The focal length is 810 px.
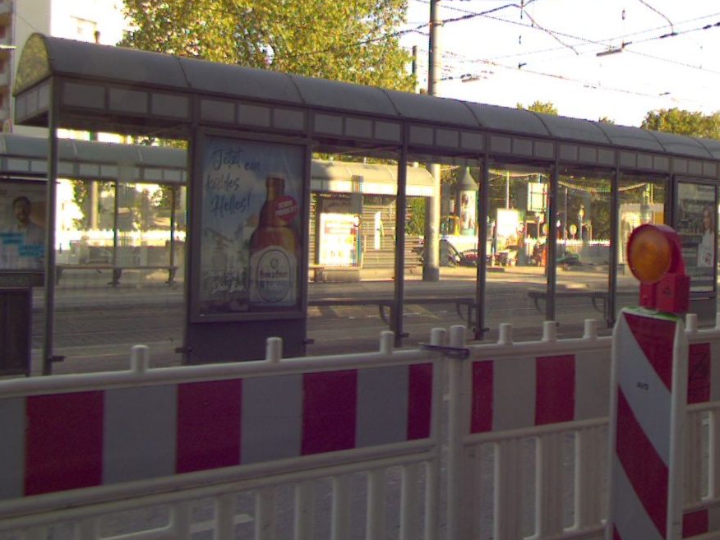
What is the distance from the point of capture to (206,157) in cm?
814

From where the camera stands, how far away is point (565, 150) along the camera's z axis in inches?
438

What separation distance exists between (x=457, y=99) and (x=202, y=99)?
3780mm

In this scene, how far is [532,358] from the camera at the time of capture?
8.97m

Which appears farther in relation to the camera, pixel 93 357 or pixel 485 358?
pixel 485 358

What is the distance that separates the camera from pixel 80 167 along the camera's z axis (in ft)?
53.6

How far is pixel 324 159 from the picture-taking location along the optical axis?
19.9 meters

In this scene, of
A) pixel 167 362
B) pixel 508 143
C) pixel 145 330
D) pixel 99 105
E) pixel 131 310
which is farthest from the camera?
pixel 131 310

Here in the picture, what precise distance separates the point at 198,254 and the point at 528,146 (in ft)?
15.9

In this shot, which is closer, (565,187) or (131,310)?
(131,310)

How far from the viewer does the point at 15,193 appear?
17070 millimetres

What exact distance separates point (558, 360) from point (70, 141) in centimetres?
1138

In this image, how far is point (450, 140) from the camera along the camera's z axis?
9891 millimetres

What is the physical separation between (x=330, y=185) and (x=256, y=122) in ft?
36.4

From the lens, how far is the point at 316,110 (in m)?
8.83

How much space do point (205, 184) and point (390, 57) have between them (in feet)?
125

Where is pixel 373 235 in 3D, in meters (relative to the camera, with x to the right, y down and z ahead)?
(0.39, -0.94, 22.52)

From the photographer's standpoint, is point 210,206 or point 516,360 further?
point 516,360

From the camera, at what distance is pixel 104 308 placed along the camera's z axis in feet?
48.2

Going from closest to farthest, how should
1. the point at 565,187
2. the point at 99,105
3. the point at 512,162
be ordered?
the point at 99,105 < the point at 512,162 < the point at 565,187

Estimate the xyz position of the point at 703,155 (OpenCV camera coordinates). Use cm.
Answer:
(567, -181, 1303)

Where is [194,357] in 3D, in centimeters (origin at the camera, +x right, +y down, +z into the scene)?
(-164, 83, 820)

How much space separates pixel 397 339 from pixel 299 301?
1.52 m
